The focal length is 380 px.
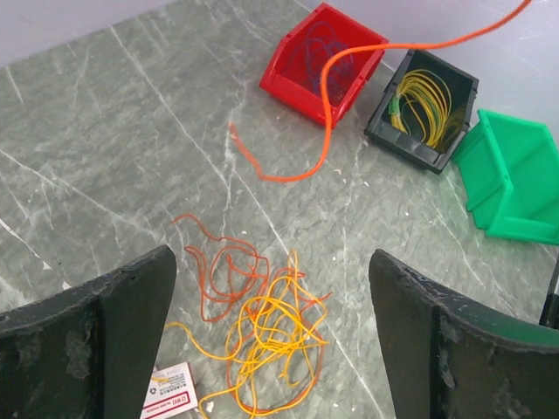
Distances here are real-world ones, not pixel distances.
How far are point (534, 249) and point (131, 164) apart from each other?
556 mm

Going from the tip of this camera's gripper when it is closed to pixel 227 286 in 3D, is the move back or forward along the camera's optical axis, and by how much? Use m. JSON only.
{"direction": "forward", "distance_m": 0.241}

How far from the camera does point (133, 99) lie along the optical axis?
1.598ft

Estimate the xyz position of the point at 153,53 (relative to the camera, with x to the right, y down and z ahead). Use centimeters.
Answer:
(-17.9, -22.2, 53.9)

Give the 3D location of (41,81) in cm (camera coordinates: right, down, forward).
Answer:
(-29.2, -15.7, 46.5)

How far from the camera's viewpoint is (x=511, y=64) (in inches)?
23.77

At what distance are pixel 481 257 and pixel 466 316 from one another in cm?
47.6

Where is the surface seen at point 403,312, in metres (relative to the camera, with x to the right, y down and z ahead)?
(0.035, 0.029, 0.104)

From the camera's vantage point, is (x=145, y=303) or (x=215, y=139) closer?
(x=145, y=303)

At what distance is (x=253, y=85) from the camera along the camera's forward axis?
1.828ft

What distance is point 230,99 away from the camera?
0.53 m

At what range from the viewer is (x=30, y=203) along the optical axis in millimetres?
384

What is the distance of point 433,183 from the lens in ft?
1.79

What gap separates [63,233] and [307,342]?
10.56 inches

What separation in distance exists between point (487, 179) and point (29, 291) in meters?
0.55

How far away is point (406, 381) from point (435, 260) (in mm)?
407

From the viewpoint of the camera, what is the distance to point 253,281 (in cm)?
40.0

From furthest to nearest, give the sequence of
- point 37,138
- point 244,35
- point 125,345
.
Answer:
point 244,35 > point 37,138 > point 125,345

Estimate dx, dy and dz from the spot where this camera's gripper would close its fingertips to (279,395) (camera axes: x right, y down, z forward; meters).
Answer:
(0.004, 0.155, 0.199)

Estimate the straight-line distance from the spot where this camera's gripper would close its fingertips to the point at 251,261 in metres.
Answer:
0.27

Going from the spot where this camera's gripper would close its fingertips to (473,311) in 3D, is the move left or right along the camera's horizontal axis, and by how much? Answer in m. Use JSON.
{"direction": "right", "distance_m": 0.048}

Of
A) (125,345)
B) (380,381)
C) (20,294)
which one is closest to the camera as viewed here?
(125,345)

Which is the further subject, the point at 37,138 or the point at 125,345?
the point at 37,138

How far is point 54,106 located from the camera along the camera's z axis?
45.1cm

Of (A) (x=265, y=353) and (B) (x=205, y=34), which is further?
(B) (x=205, y=34)

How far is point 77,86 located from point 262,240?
0.30 meters

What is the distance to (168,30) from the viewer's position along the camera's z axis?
0.57 metres
